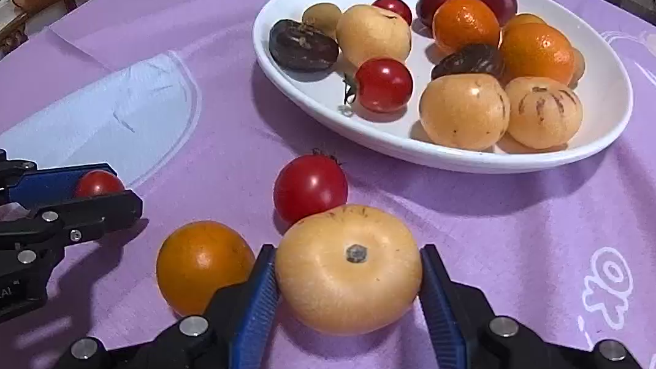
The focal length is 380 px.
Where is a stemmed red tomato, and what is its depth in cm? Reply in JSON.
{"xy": [310, 188], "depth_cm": 14.8}
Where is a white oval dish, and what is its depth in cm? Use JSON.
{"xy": [608, 102], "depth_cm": 19.5}
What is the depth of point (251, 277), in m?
0.099
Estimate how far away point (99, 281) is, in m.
0.142
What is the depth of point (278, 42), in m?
0.206
